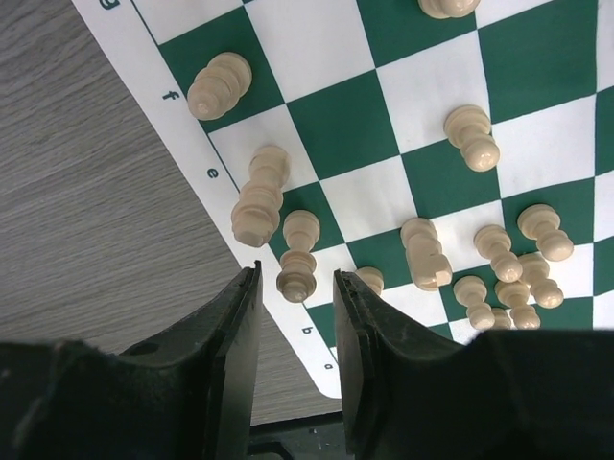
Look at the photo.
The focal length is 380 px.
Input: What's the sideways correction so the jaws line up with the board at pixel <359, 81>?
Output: Right 2.4 centimeters
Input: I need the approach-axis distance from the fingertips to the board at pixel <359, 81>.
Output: Approximately 5.4 centimeters
